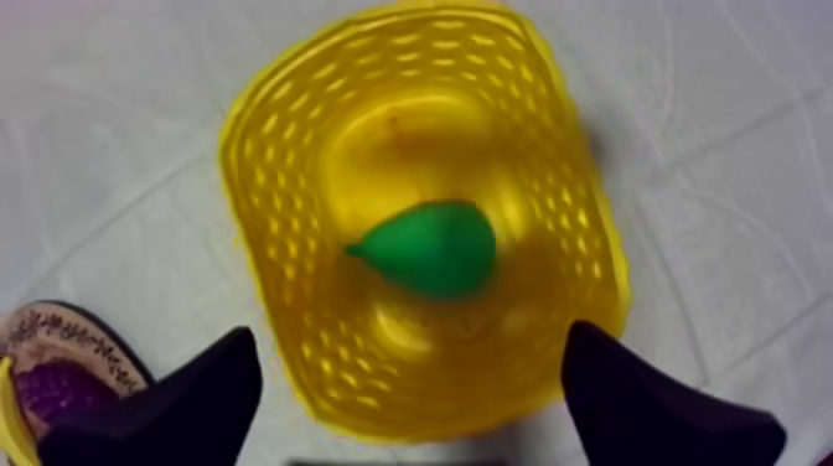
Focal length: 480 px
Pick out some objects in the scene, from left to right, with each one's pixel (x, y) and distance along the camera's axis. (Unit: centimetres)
- brown patterned plate: [67, 360], 34.1 cm
- yellow plastic basket: [383, 112], 32.1 cm
- green toy pear: [441, 249], 27.0 cm

